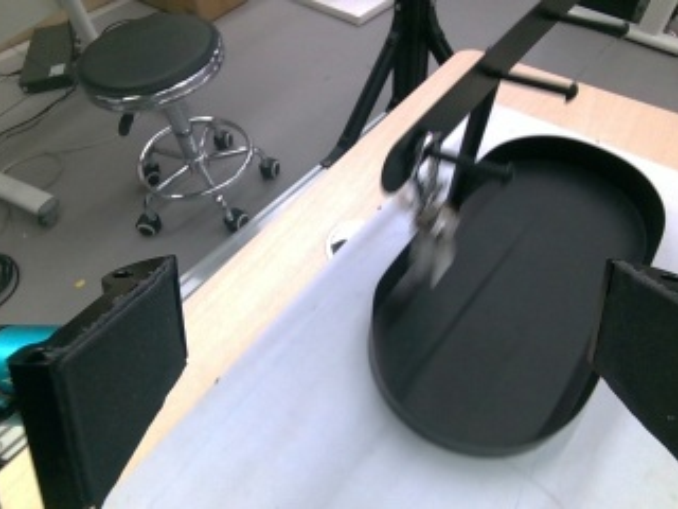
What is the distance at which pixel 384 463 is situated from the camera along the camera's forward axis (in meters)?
0.29

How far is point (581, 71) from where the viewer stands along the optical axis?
5.191 feet

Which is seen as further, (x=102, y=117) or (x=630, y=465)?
(x=102, y=117)

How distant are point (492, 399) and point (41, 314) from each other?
1162 mm

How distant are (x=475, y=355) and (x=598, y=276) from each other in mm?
124

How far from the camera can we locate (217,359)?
35.4cm

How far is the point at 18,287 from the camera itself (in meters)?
1.17

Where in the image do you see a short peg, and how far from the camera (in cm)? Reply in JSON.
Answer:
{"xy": [469, 164], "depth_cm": 20.1}

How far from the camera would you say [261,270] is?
0.41 meters

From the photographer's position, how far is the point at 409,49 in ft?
4.09

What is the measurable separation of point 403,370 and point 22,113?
5.994ft

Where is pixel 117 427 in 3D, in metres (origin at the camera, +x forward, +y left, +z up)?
(0.069, 0.033, -0.026)

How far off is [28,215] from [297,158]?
79.0cm

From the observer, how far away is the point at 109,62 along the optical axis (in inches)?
37.35

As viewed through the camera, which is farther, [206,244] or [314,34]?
[314,34]

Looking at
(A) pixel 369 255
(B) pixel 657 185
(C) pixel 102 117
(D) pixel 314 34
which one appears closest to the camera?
(A) pixel 369 255

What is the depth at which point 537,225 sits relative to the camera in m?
0.39

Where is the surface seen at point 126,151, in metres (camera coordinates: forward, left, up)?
(1.452, 0.673, 0.325)

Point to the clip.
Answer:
(433, 227)
